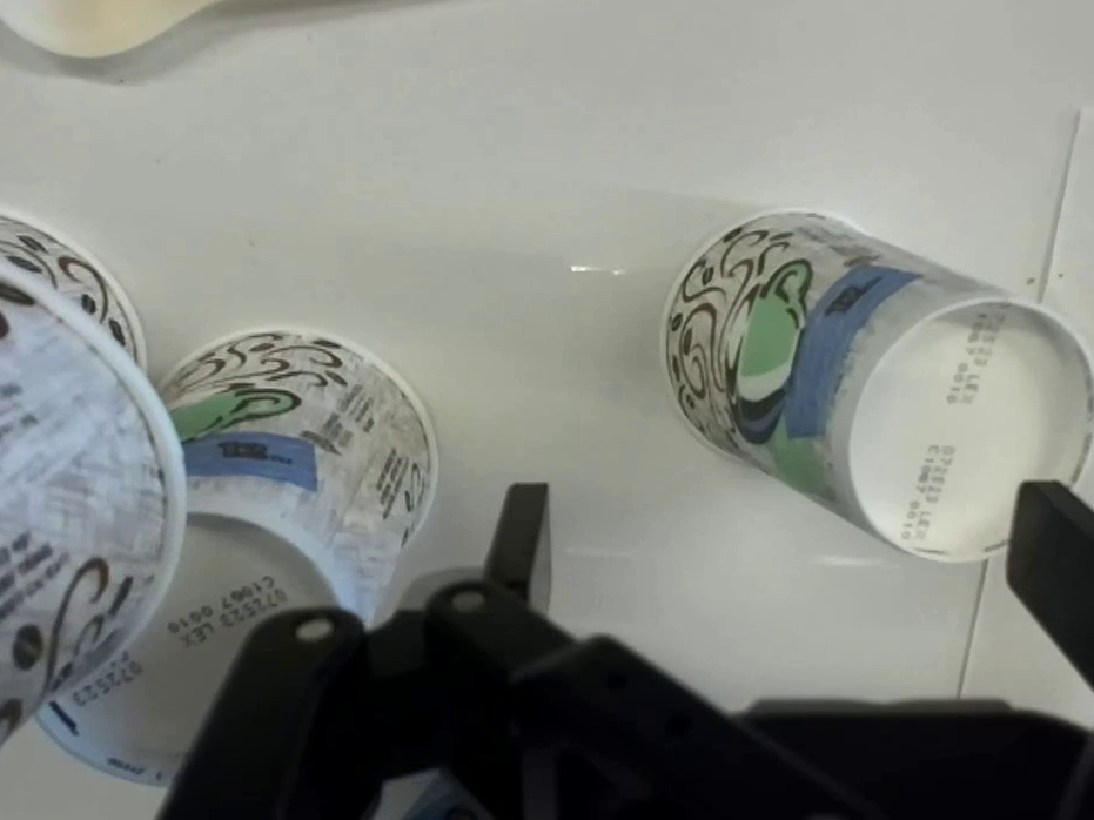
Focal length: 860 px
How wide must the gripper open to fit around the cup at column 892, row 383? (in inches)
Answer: I'd put it at 2.4 in.
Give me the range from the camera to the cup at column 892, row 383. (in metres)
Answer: That's 0.180 m.
